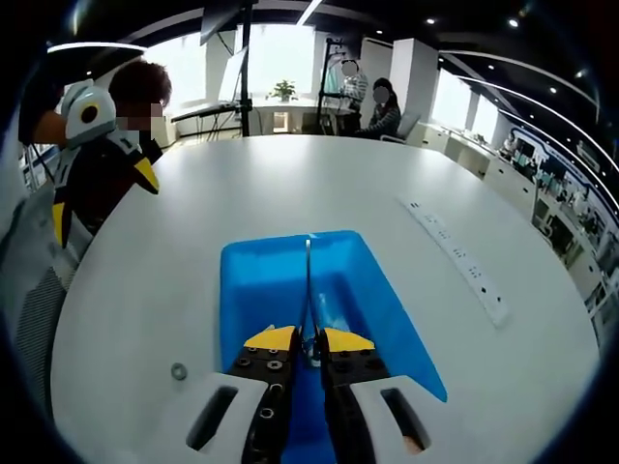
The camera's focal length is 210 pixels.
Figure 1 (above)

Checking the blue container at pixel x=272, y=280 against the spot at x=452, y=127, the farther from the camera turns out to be the spot at x=452, y=127.
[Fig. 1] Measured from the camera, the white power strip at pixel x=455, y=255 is 24.7 cm away.
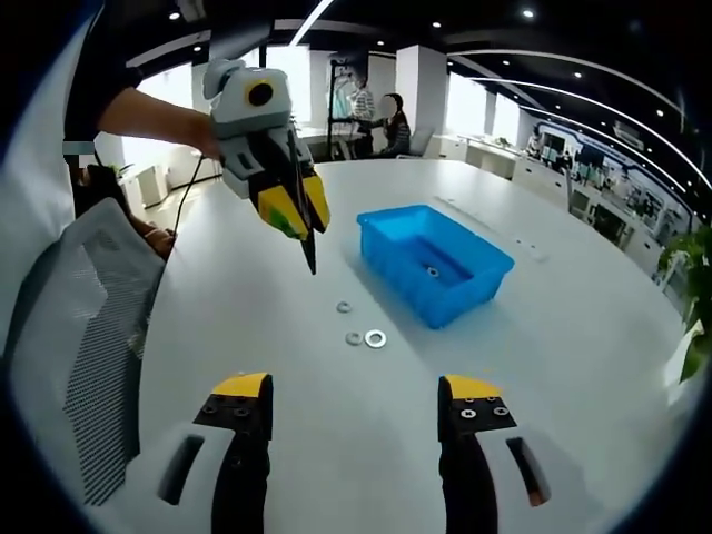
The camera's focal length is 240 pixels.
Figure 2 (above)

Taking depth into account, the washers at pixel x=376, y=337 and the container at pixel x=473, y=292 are 10.0 cm apart.
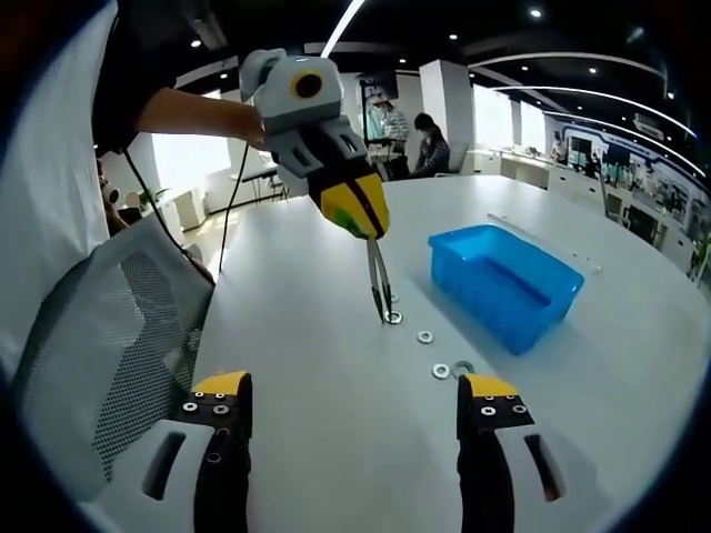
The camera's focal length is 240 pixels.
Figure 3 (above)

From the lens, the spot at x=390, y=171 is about 231.3 cm away.
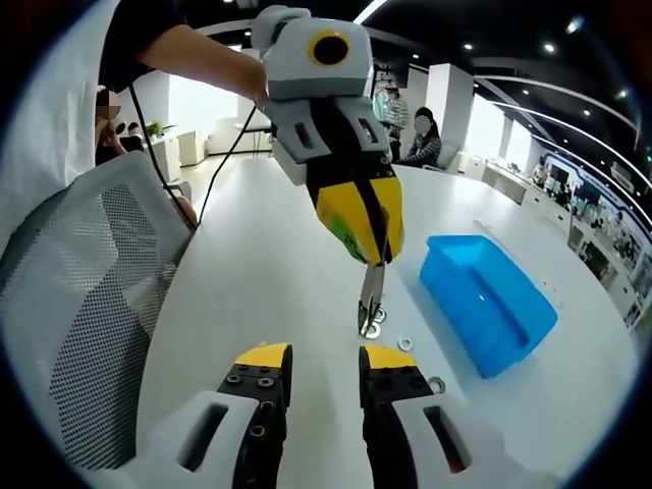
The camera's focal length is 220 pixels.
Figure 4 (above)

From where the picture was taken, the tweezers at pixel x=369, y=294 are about 13.0 cm away.
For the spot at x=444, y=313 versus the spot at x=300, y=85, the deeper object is the spot at x=444, y=313.
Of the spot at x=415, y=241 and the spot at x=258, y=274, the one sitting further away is the spot at x=415, y=241.
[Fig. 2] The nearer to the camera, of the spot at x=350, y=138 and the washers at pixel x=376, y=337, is the washers at pixel x=376, y=337.
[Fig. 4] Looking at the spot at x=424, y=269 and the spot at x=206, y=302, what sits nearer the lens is the spot at x=206, y=302.
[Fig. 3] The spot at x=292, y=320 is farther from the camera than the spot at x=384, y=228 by 8.1 cm.
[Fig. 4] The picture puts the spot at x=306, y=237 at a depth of 29.4 cm.
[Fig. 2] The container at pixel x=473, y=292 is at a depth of 20.1 cm.
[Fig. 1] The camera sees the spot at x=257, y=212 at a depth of 28.6 cm.
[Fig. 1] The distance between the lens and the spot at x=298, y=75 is 306.9 cm.
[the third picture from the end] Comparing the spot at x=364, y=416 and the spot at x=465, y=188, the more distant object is the spot at x=465, y=188.
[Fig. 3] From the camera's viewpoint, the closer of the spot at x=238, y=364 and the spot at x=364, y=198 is the spot at x=364, y=198.
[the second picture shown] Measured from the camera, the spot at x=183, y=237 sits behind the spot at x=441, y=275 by 7.7 cm.
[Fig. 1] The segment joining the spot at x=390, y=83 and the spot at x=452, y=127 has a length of 356.0 cm.
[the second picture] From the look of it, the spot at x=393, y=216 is 31.2 cm from the camera.
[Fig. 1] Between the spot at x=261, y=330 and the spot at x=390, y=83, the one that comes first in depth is the spot at x=261, y=330.
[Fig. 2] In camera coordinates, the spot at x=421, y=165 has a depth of 83.5 cm.
